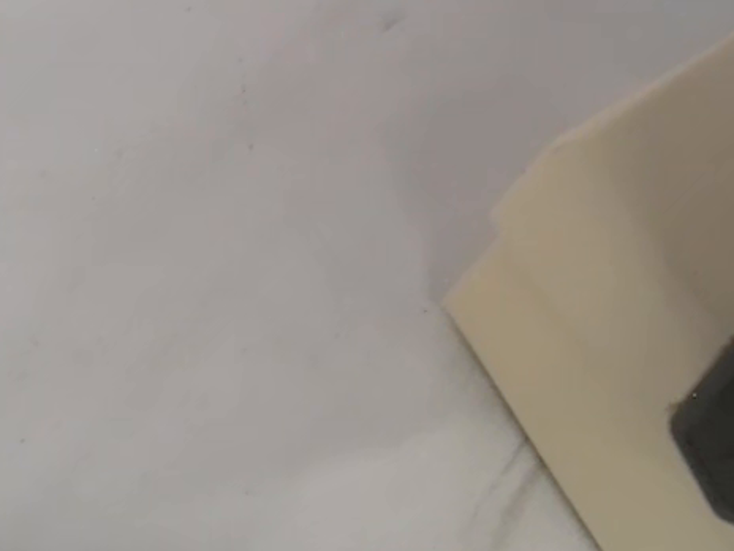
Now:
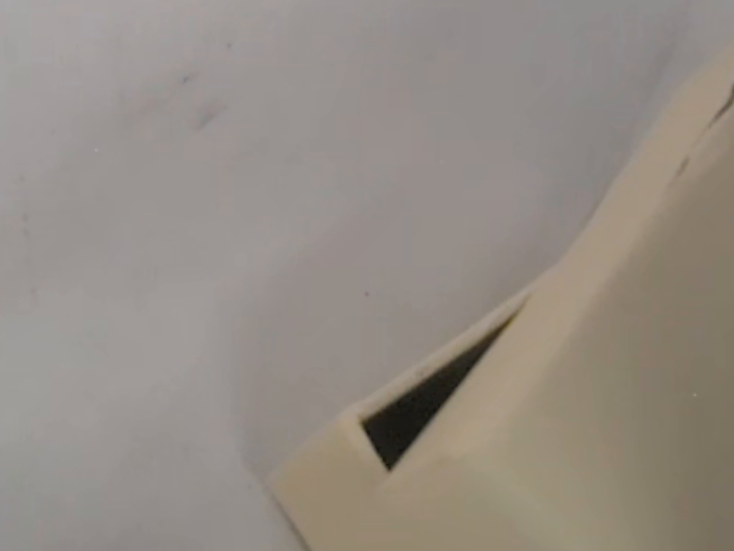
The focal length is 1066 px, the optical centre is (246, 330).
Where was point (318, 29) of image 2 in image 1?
out of view
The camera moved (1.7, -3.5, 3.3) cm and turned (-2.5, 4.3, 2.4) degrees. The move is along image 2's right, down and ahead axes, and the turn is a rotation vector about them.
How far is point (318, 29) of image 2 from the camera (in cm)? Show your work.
Same point in image 1: out of view, so can't triangulate
Estimated depth ≈ 20.0 cm
